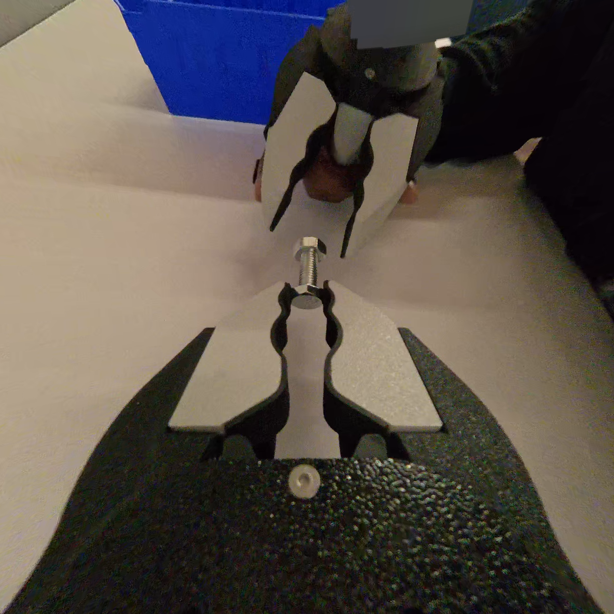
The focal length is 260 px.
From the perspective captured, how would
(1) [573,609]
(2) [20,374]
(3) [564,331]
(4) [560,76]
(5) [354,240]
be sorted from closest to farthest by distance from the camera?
(1) [573,609], (5) [354,240], (2) [20,374], (3) [564,331], (4) [560,76]

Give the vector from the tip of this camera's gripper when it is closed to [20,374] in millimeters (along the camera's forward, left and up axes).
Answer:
(26, 189, -54)

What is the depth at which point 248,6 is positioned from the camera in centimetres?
37.0

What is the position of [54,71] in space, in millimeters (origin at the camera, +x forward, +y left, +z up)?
(377, 370, 345)

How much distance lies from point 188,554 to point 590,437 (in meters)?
0.245

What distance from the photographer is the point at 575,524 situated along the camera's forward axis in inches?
5.72

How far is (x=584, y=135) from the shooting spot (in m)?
0.221

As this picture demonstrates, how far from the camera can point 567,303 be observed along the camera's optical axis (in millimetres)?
219

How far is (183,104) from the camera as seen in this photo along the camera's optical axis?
0.319 m

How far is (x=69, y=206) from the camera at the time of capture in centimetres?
24.8

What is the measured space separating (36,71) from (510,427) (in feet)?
2.313

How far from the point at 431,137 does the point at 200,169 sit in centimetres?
23.7

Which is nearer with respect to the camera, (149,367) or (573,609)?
(573,609)

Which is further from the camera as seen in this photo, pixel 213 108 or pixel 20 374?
pixel 213 108

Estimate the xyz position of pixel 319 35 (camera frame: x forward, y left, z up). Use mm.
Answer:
(152, -7, 160)

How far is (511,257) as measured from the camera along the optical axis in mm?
241

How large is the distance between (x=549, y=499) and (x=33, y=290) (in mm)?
381

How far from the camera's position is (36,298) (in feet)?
0.649

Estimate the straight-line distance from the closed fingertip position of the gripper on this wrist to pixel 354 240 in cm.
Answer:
3.8

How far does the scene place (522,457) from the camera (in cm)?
16.1

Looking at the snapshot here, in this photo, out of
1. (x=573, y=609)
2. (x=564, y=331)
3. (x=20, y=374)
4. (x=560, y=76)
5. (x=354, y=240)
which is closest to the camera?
(x=573, y=609)

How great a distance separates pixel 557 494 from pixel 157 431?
0.721 feet

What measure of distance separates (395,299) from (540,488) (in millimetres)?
144

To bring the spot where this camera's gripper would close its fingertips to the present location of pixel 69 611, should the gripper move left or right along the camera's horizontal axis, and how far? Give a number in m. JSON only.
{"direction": "left", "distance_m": 0.033}

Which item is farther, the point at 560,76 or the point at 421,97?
the point at 560,76

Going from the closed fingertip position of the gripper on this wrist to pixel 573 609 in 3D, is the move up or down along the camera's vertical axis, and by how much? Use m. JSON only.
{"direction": "down", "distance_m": 0.055}

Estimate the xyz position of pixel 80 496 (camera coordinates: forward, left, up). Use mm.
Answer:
(51, 44, -37)
